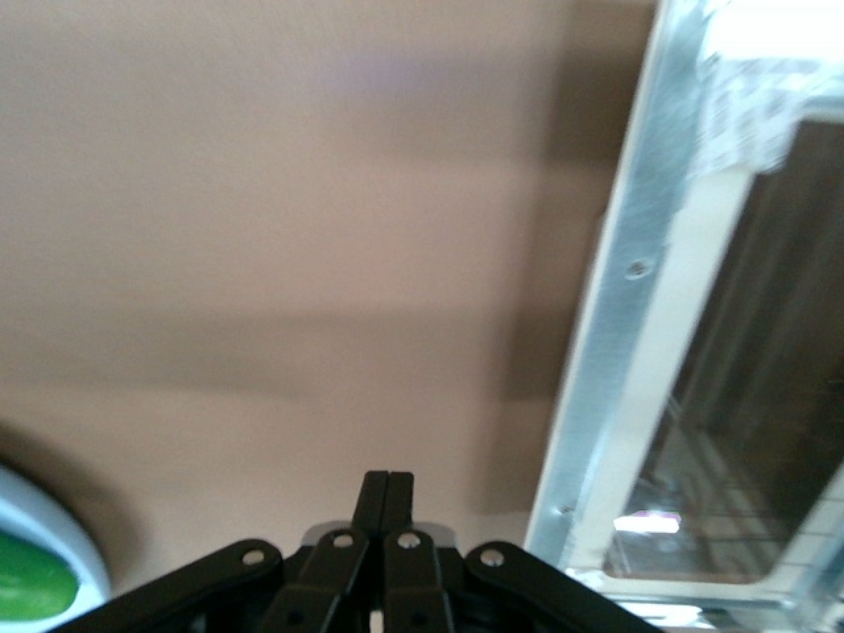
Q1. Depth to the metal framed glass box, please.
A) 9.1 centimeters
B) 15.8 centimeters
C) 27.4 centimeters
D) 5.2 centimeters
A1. C

